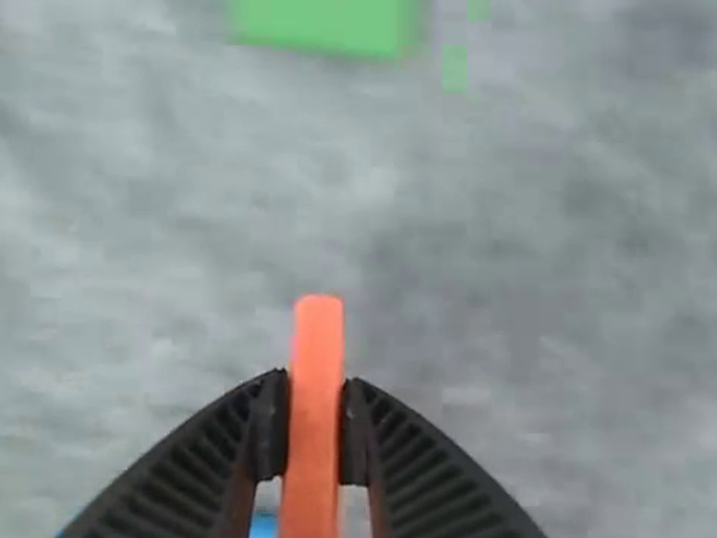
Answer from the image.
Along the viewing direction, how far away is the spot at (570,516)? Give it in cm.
17.6 centimeters.

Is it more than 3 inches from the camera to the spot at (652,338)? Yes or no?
Yes

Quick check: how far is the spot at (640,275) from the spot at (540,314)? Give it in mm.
Close to 27 millimeters.

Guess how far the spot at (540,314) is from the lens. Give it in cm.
Looks like 16.5 centimeters.

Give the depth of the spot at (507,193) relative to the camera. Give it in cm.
16.0 centimeters or so.

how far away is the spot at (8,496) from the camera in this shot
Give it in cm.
It's 15.4 centimeters away.

